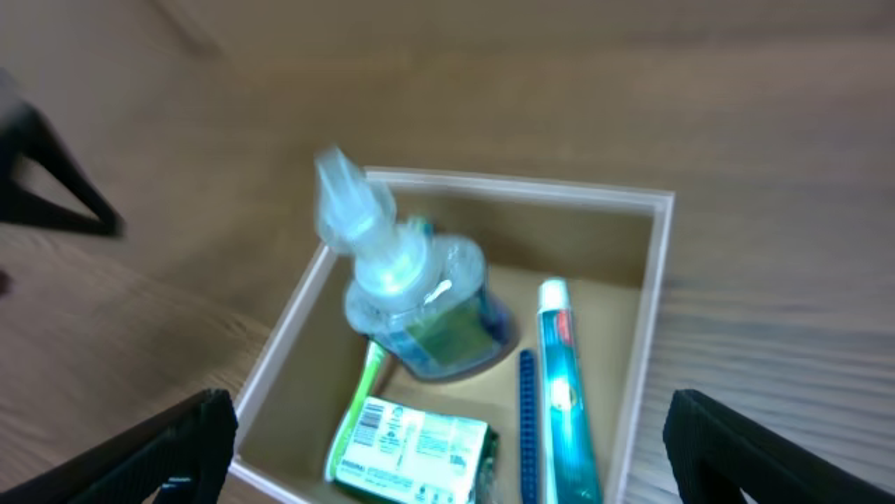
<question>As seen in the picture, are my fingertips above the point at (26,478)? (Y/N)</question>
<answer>Y.</answer>
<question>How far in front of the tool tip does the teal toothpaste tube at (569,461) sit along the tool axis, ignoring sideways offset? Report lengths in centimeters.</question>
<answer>10.6 centimeters along the approach axis.</answer>
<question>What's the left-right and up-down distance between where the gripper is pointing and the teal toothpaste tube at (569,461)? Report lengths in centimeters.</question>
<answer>That's 6.9 centimeters right and 13.6 centimeters down.</answer>
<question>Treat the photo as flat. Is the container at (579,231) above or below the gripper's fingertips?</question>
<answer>The container at (579,231) appears above the gripper's fingertips in the photo.</answer>
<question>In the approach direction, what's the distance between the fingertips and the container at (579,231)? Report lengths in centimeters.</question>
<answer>Approx. 17.6 centimeters.</answer>
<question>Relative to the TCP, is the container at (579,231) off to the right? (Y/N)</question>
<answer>Y</answer>
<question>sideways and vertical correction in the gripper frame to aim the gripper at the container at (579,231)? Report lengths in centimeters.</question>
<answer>It's 7.9 centimeters right and 3.0 centimeters down in the gripper's frame.</answer>
